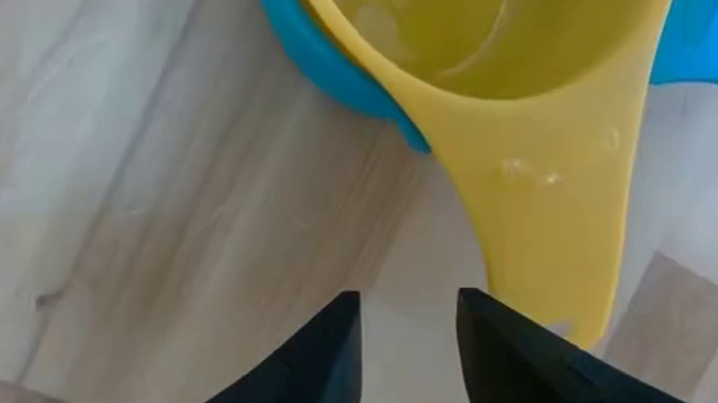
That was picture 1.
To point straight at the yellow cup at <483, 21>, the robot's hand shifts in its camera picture up.
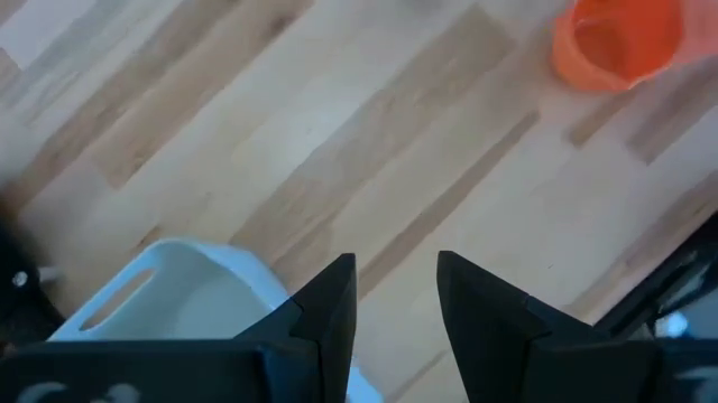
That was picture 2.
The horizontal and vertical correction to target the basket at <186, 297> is 15.5 centimetres left and 11.6 centimetres down.
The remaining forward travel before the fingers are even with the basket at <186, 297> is 15.5 centimetres.
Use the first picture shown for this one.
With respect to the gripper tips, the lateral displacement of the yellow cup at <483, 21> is 2.2 centimetres right.
